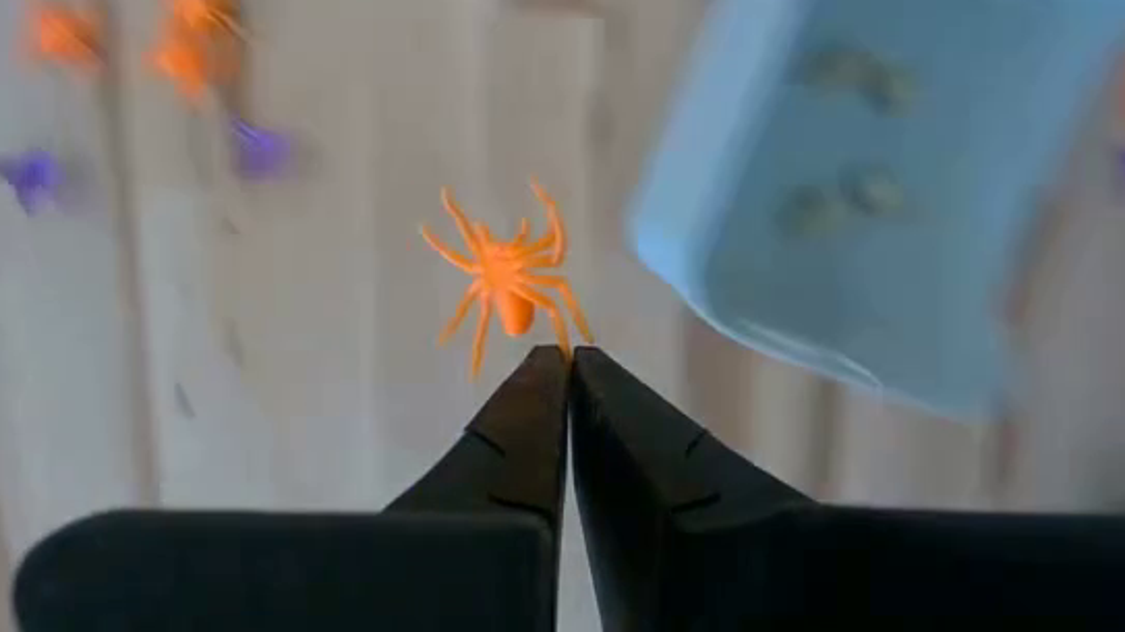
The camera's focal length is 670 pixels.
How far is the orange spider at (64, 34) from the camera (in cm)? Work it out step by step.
True size: about 2.0 cm
Endpoints: (58, 63), (70, 7)
Size in the image = sqrt((70 - 58)^2 + (63 - 7)^2) = 57 px
Distance from the camera = focal length * true size / size in the image = 670 * 2.0 / 57 = 23.5 cm
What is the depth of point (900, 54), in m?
0.292
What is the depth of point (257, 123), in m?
0.255
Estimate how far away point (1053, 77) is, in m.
0.262
